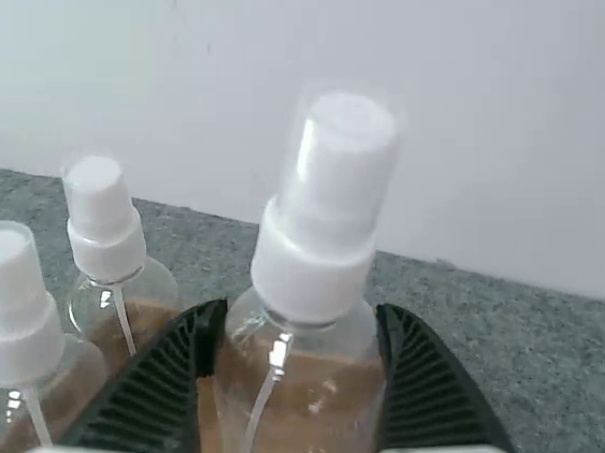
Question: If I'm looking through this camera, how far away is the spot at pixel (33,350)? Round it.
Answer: 14 cm

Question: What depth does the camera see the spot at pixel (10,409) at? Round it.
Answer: 15 cm

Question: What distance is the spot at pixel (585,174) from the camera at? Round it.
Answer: 30 cm

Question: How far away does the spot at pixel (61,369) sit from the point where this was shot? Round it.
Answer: 15 cm

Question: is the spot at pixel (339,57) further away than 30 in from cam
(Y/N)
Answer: N

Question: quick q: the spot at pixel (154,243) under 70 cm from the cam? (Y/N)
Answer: Y

